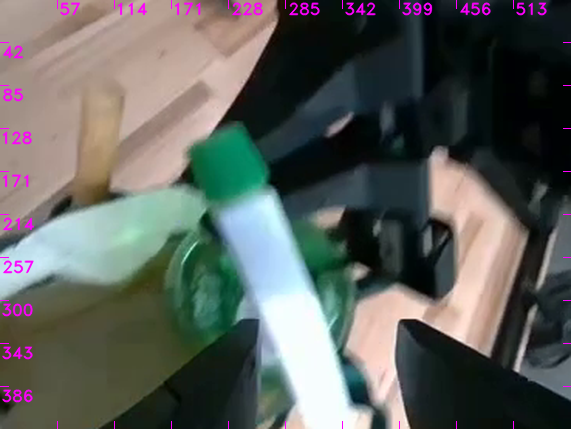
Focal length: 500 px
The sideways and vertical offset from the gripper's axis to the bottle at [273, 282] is 1.4 centimeters left and 0.8 centimeters up.
